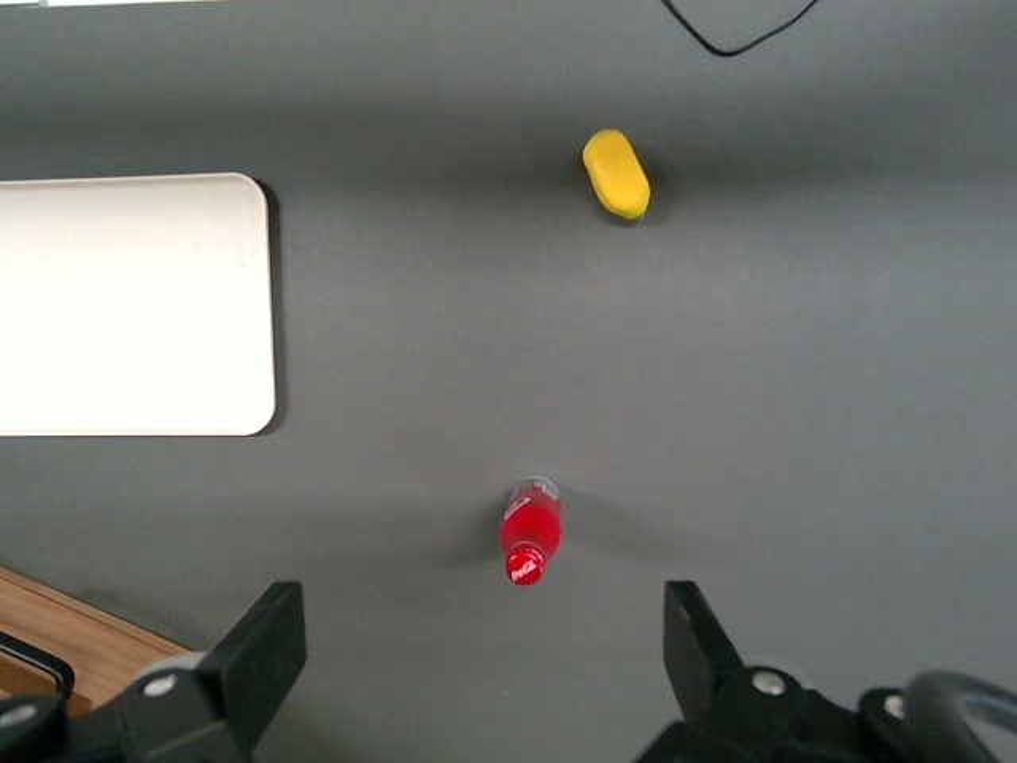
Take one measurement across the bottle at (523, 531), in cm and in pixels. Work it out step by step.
Physical size ≈ 4.8 cm
Edges: (501, 531), (560, 531)
Size in pixels = 560 − 501 = 59 px
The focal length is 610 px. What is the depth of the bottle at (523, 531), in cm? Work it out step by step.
Distance = focal length × physical size / size in pixels = 610 × 4.8 / 59 = 49.6 cm
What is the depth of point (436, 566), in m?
0.637
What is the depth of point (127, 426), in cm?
64.9
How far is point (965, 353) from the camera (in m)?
0.592
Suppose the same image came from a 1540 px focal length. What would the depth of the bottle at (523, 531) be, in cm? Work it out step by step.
Distance = focal length × physical size / size in pixels = 1540 × 4.8 / 59 = 125.3 cm
